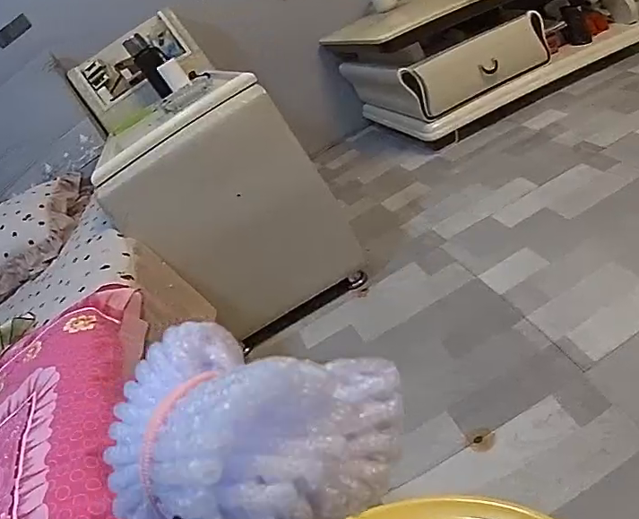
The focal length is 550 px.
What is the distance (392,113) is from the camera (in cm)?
216.0

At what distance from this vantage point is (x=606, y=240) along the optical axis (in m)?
1.151

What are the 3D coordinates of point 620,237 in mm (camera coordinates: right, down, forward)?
(689, -88, 1134)

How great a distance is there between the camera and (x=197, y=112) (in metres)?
1.221

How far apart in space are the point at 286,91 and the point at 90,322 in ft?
6.018

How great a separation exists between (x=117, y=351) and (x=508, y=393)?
26.33 inches

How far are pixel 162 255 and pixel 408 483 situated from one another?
75.8cm

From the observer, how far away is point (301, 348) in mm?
1338

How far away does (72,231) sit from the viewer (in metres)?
1.574

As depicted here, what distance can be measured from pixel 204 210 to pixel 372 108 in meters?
1.312

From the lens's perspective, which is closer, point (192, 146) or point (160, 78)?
point (192, 146)

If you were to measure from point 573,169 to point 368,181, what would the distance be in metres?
0.757

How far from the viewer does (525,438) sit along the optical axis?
83.8 centimetres

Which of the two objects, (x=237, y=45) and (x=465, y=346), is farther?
(x=237, y=45)

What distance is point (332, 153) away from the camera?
2415mm

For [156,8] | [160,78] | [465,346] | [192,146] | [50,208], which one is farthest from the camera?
[156,8]

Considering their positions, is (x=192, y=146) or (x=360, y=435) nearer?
(x=360, y=435)

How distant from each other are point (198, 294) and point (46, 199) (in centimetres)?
74.6

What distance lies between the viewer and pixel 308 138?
2463 mm

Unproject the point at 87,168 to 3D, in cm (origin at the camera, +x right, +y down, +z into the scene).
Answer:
(-80.5, -35.6, 184.2)

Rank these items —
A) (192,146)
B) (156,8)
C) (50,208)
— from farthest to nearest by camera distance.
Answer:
1. (156,8)
2. (50,208)
3. (192,146)

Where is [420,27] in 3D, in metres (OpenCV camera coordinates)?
(0.364, -0.811, 1.765)

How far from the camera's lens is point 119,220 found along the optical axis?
1211mm
